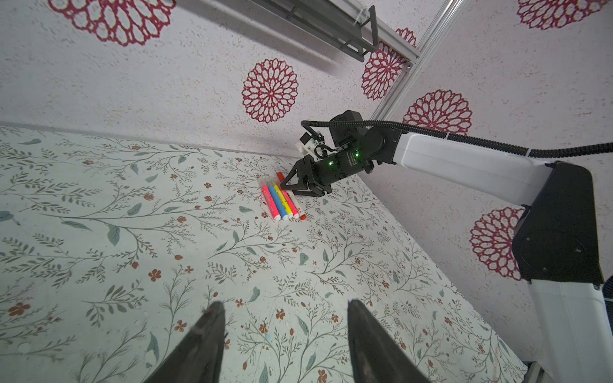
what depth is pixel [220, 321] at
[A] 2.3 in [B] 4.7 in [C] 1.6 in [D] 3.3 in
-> [D]
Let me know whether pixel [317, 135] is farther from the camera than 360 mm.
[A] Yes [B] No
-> [A]
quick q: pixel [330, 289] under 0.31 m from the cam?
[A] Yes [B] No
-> [B]
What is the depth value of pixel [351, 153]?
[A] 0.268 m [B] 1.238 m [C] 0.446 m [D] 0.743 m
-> [C]
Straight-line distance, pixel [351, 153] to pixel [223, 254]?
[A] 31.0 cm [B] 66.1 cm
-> [A]
